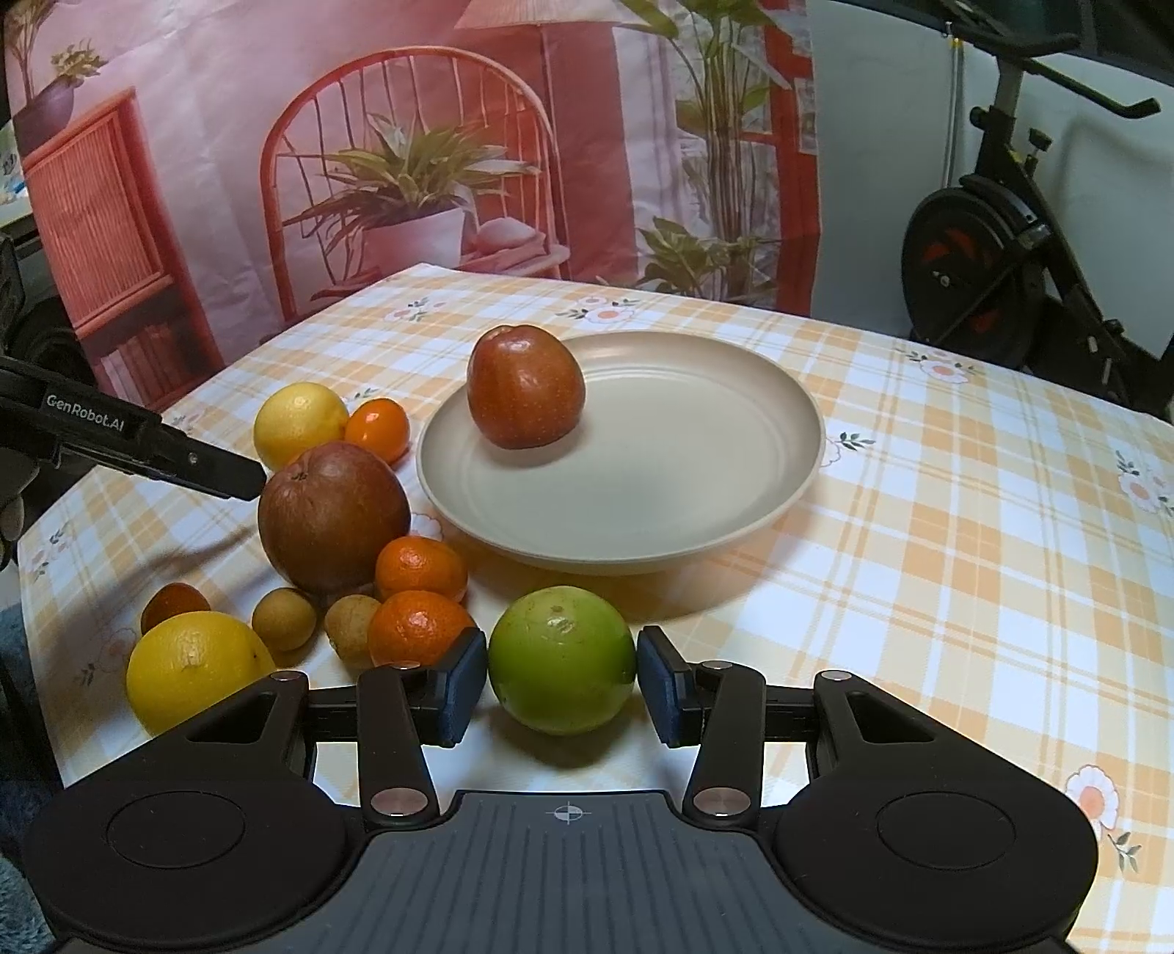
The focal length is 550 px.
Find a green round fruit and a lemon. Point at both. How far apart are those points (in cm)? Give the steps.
Green round fruit: at (562, 661), depth ~ 12.9 cm
Lemon: at (299, 423), depth ~ 27.4 cm
Offset across the image ~ 16.7 cm
Depth offset = 27.4 - 12.9 = 14.5 cm
Distance = sqrt(offset across the image**2 + depth offset**2) = sqrt(16.7**2 + 14.5**2) = 22.1 cm
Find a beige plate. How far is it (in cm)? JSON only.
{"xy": [661, 478], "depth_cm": 25.6}
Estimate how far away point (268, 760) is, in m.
0.06
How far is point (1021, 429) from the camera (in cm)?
25.2
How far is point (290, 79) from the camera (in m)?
0.46
